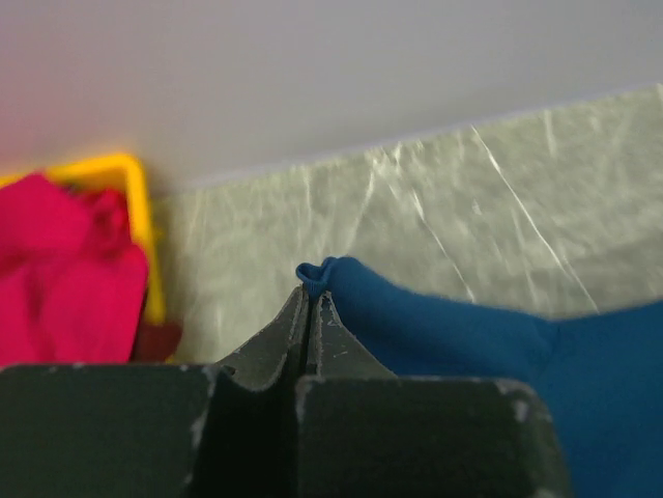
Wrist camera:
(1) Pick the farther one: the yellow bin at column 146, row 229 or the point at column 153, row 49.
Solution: The yellow bin at column 146, row 229, by depth.
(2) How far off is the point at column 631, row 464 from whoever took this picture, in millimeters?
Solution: 320 millimeters or so.
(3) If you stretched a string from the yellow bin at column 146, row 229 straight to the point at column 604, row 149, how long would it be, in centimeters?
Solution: I get 47.1 centimeters.
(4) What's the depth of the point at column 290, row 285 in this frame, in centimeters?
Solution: It's about 37.9 centimeters away.
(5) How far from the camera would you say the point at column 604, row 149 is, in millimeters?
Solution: The camera is 438 millimeters from the point at column 604, row 149.
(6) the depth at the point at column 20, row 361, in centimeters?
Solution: I'd say 24.5 centimeters.
